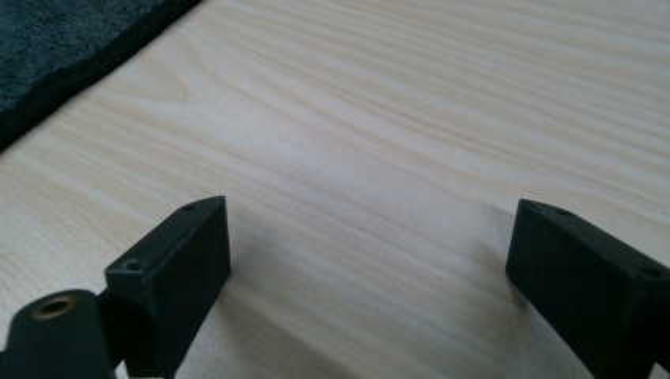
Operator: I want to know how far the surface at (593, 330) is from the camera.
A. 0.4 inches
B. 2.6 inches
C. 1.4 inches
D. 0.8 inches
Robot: B. 2.6 inches
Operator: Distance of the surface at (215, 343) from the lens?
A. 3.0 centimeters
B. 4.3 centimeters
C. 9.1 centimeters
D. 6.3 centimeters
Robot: C. 9.1 centimeters
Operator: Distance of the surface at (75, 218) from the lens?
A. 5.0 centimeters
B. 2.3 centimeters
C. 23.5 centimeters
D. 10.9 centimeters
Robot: D. 10.9 centimeters
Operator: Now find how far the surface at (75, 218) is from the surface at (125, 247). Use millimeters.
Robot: 21 millimeters
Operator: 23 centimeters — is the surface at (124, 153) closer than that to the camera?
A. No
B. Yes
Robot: B. Yes
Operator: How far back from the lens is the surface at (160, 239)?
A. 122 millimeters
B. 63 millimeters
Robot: B. 63 millimeters
